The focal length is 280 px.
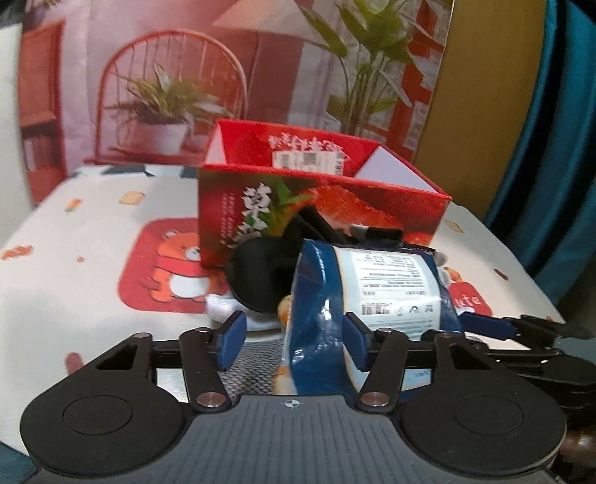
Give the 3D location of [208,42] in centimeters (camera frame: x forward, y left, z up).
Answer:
(51.3, 20.2, 50.1)

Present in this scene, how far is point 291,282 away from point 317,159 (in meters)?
0.314

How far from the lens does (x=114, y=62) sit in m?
0.483

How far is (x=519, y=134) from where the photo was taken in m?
0.557

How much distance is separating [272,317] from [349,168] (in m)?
0.362

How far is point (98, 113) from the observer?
1.826 ft

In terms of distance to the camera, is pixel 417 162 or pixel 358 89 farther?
pixel 417 162

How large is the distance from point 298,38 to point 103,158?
24.55 inches

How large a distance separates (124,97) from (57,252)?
19.53 inches

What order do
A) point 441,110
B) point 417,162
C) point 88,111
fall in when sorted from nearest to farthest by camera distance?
point 88,111
point 441,110
point 417,162

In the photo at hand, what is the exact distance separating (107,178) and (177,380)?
1.572 feet

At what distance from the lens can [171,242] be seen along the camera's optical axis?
355 millimetres

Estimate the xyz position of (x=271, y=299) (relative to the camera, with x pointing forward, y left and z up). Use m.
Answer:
(0.251, 0.019, -0.046)

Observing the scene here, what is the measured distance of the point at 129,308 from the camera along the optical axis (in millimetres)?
256

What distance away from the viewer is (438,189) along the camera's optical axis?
347 millimetres

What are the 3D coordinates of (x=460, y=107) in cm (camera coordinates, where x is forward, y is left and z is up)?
(62.8, -48.9, 41.7)

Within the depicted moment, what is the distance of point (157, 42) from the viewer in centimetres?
48.3

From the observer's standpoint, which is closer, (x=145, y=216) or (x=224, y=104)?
(x=145, y=216)

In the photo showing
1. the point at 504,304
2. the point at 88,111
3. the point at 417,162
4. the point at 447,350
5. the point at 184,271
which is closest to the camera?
the point at 447,350

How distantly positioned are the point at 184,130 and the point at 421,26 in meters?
0.716

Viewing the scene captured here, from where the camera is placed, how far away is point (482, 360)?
2.74 inches

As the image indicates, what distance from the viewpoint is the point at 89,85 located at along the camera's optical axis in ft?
1.635

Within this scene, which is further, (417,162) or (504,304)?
(417,162)
